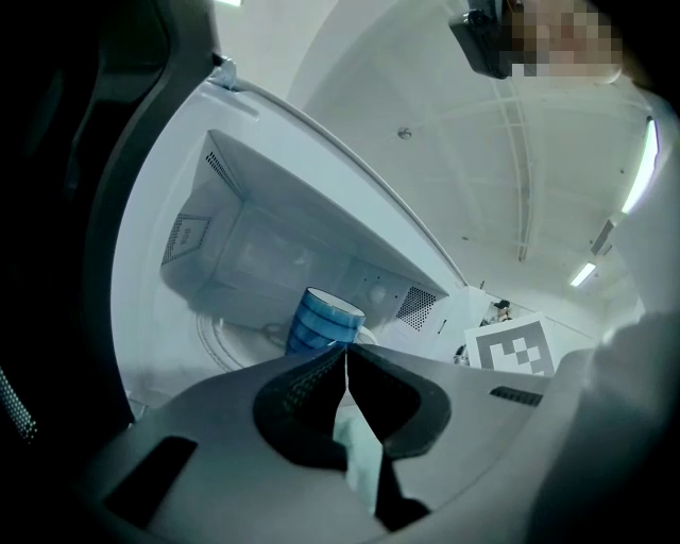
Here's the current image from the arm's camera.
less depth (the spot at pixel [376, 268] vs the turntable) - the turntable
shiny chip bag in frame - false
real distance the spot at pixel [220, 283] to the spot at pixel [287, 321] - 153 millimeters
distant one of the spot at pixel [400, 153], the spot at pixel [245, 150] - the spot at pixel [400, 153]
